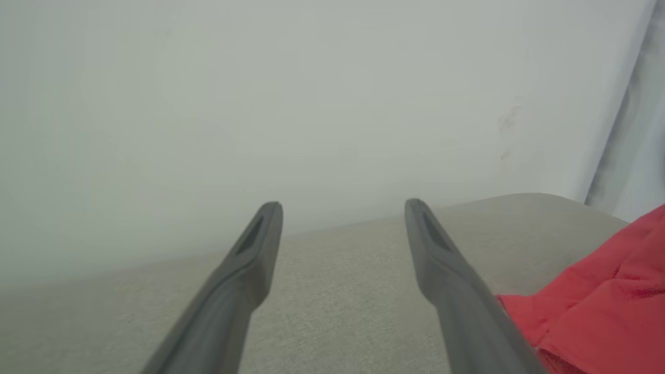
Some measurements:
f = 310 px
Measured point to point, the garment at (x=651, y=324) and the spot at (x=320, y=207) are forty-nine centimetres apart.
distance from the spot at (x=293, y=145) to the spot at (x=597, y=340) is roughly forty-seven centimetres
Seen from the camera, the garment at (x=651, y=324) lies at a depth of twenty-two centimetres.
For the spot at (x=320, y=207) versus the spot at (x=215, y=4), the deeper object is the spot at (x=320, y=207).
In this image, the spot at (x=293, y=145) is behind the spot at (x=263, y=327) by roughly twenty-eight centimetres.
